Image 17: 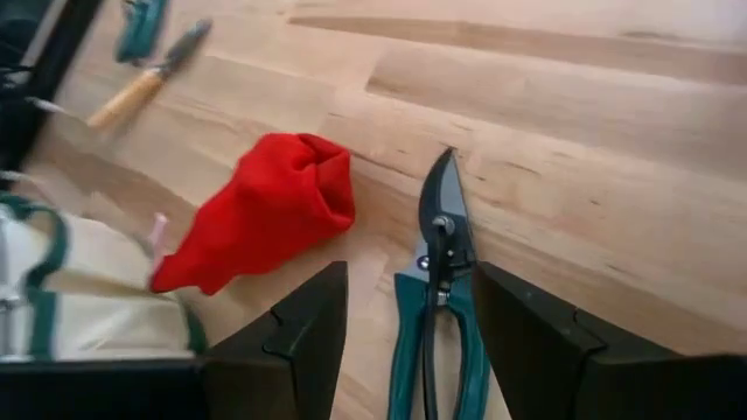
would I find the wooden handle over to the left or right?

Left

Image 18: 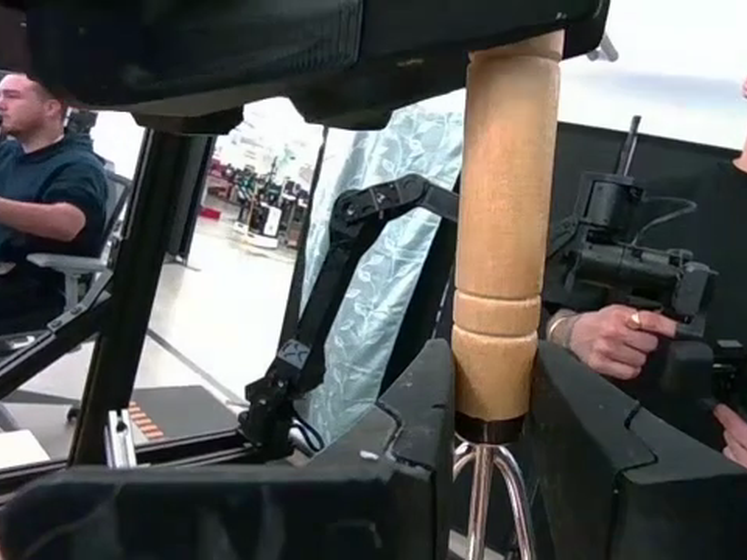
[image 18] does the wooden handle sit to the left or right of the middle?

Right

